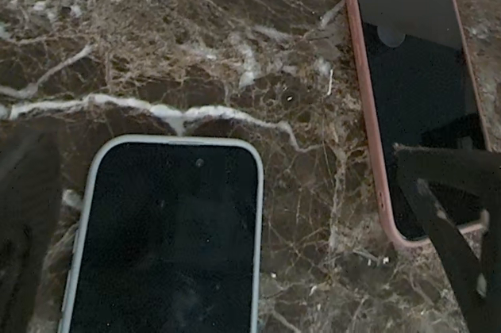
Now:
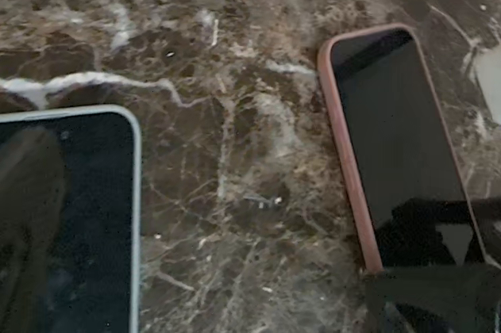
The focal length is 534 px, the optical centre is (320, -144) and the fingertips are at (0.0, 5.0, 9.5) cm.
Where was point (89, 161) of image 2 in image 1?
[218, 191]
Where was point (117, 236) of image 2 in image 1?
[241, 267]
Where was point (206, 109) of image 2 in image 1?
[320, 156]
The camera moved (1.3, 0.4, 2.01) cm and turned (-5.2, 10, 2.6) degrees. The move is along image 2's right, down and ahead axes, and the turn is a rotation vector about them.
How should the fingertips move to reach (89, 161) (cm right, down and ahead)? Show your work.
Match in image 1: (218, 191)
Lens distortion: small
Without the rotation = (218, 191) rotated by (5.2, -10, -2.6) degrees = (140, 147)
Parallax in x = 140 - 89 = 51 px
Pixels from centre = 140 - 320 = -180 px
Depth = (focal length * move right - pixels from centre * move ahead) / parallax = (534 * 1.3 - (-180) * 2.01) / 51 = (694.2 - (-361.8)) / 51 = 1056 / 51 = 20.7 cm
Right of the camera ~ -9.0 cm
Down from the camera ~ 11.1 cm
Offset = (right, down, depth) - fingertips = (-9.0, 11.1, 20.7) - (0.0, 5.0, 9.5) = (-9.0, 6.1, 11.2) cm
Between the fingers? no
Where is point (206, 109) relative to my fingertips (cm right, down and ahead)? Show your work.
Match in image 1: (320, 156)
Lens distortion: small
Without the rotation = (320, 156) rotated by (5.2, -10, -2.6) degrees = (240, 100)
Parallax in x = 240 - 206 = 34 px
Pixels from centre = 240 - 320 = -80 px
Depth = (focal length * move right - pixels from centre * move ahead) / parallax = (534 * 1.3 - (-80) * 2.01) / 34 = (694.2 - (-160.8)) / 34 = 855 / 34 = 25.1 cm
Right of the camera ~ -5.4 cm
Down from the camera ~ 11.1 cm
Offset = (right, down, depth) - fingertips = (-5.4, 11.1, 25.1) - (0.0, 5.0, 9.5) = (-5.4, 6.1, 15.6) cm
Between the fingers? no
